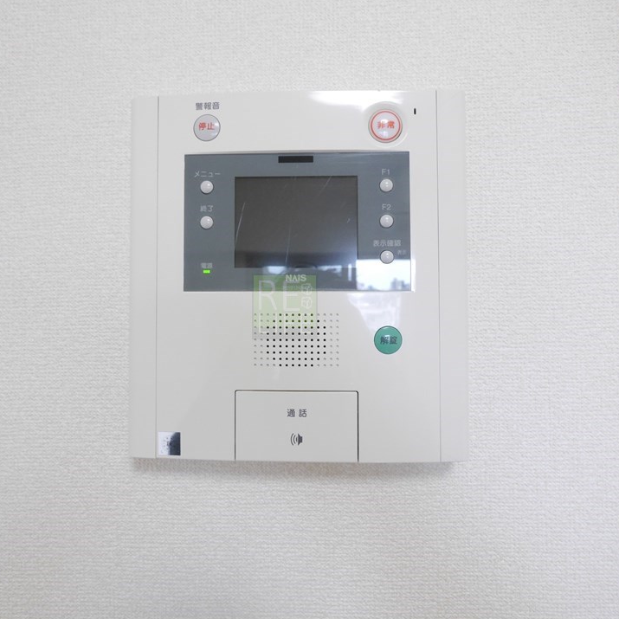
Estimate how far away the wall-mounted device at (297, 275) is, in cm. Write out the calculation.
Edge pixels: (297, 92), (297, 463)
True span ≈ 23.2 cm
Span in the image = 463 − 92 = 371 px
Focal length ≈ 360 px
Distance = focal length × true span / span in the image = 360 × 23.2 / 371 = 22.5 cm
